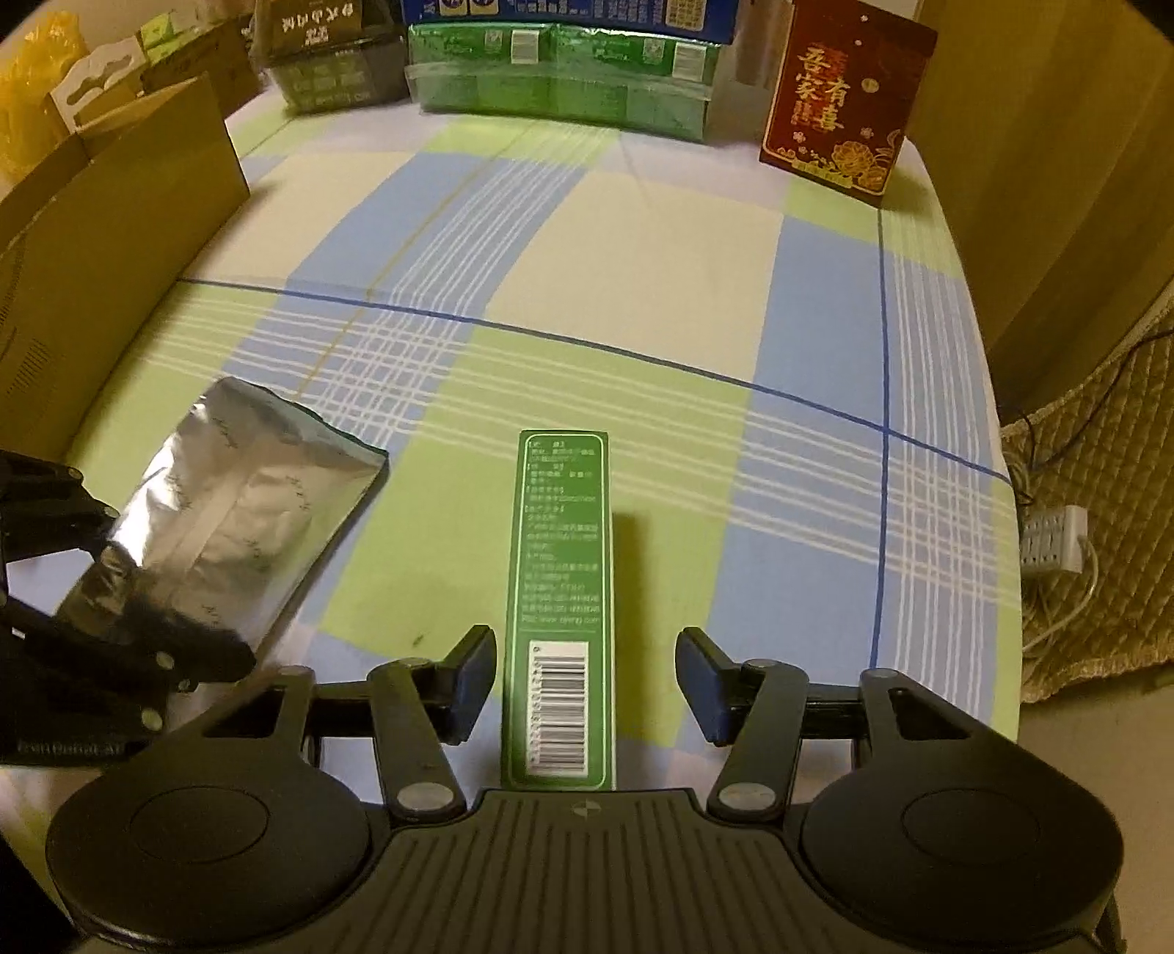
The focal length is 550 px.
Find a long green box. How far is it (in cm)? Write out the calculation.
Location: (560, 586)
Edges: (506, 609), (613, 609)
Apparent size = 613 − 506 = 107 px
Actual size ≈ 2.7 cm
Distance = focal length × actual size ÷ apparent size = 550 × 2.7 ÷ 107 = 13.9 cm
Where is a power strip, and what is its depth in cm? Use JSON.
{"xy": [1053, 540], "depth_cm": 44.9}
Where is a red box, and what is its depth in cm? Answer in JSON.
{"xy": [844, 95], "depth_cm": 27.1}
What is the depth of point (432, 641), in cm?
20.3
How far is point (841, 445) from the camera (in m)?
0.25
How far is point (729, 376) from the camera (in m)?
0.26
